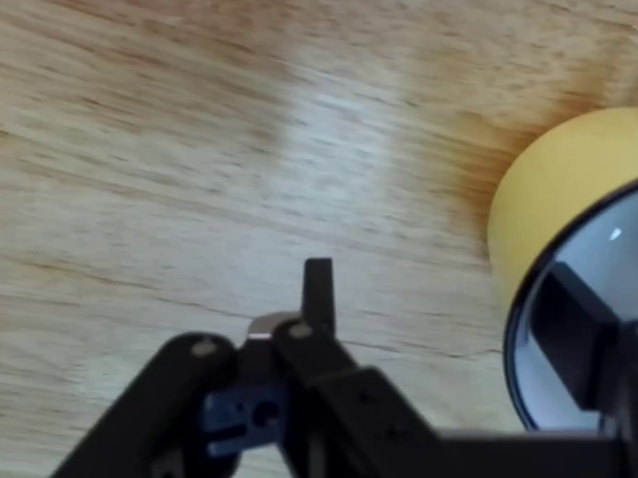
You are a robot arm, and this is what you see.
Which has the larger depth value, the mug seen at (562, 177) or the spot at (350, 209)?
the spot at (350, 209)
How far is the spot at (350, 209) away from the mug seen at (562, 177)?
2.9 inches
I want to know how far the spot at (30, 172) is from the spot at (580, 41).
7.1 inches
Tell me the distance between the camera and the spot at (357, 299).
9.4 inches
